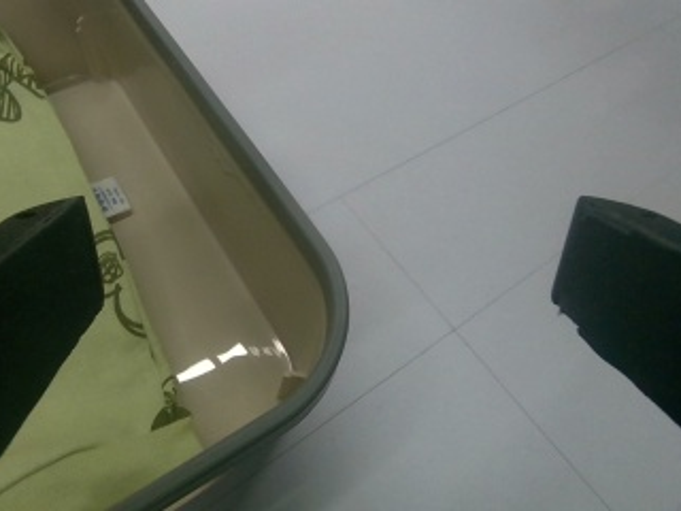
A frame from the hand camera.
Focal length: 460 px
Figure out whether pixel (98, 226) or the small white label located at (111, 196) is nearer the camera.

pixel (98, 226)

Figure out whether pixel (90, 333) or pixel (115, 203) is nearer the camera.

pixel (90, 333)

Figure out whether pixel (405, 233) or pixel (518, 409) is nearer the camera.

pixel (518, 409)

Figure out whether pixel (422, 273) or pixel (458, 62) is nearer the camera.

pixel (422, 273)

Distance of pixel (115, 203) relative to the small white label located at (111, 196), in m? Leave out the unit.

0.005

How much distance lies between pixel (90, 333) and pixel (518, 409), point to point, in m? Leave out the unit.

0.184

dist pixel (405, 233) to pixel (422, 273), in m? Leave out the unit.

0.025

